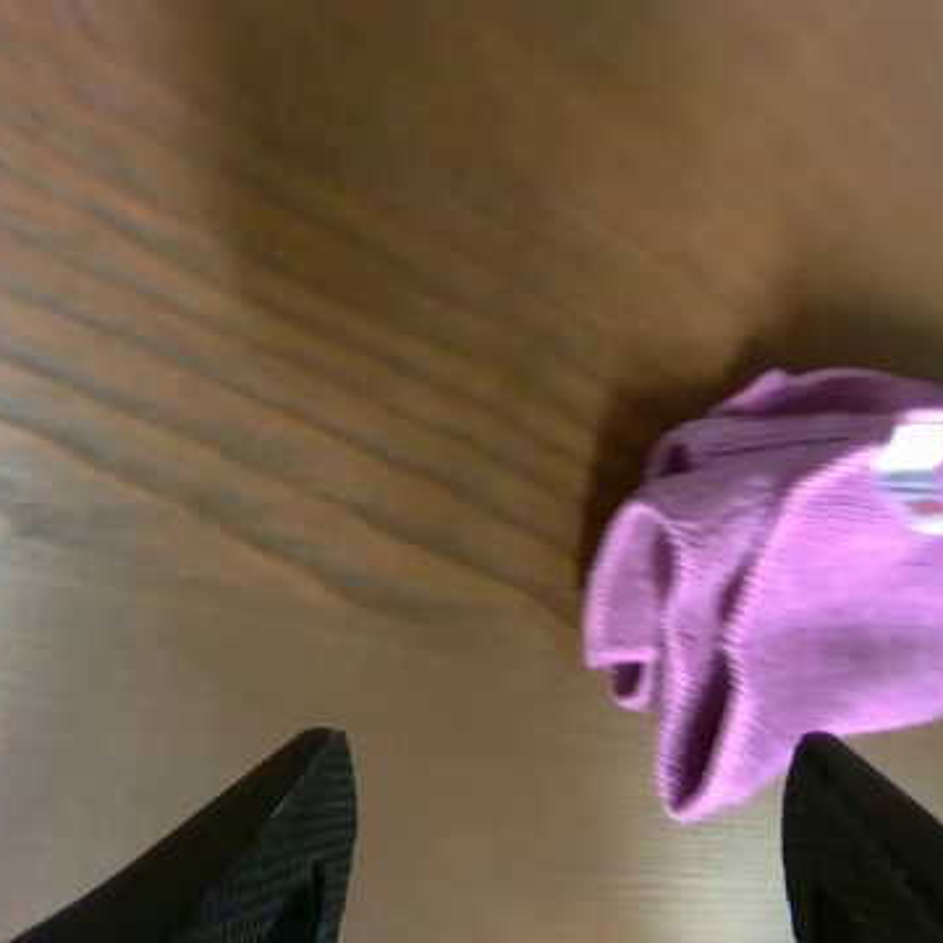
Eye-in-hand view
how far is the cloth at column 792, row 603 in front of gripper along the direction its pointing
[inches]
about 5.0 in
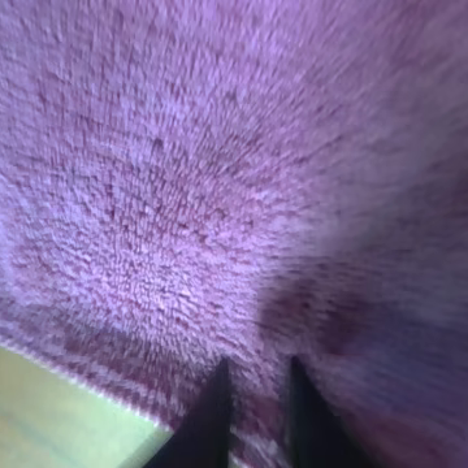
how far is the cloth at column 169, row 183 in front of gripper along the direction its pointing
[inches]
about 0.7 in
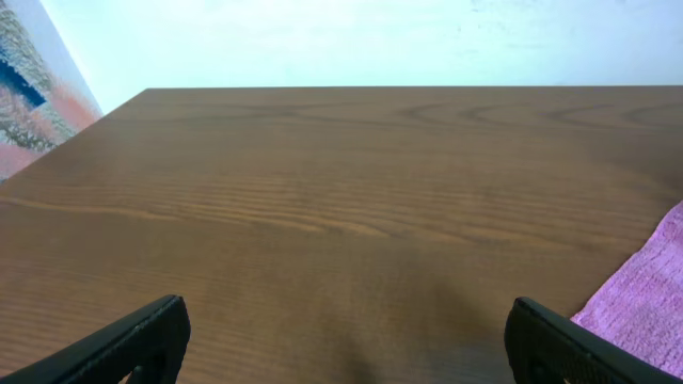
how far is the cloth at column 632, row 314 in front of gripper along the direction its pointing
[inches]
about 4.4 in
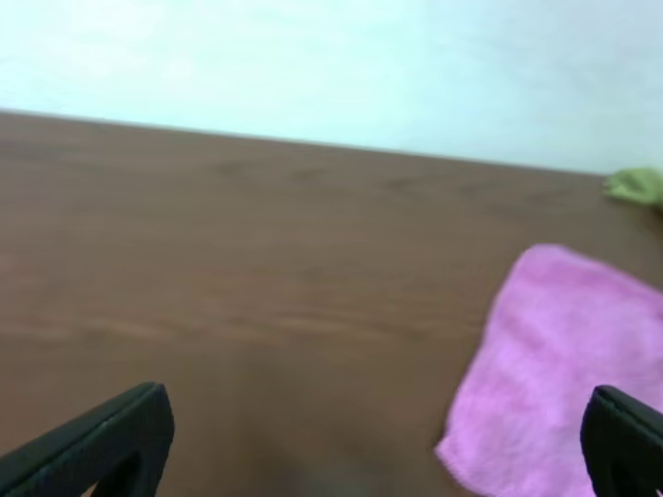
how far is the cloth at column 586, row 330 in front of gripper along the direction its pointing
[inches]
about 10.0 in
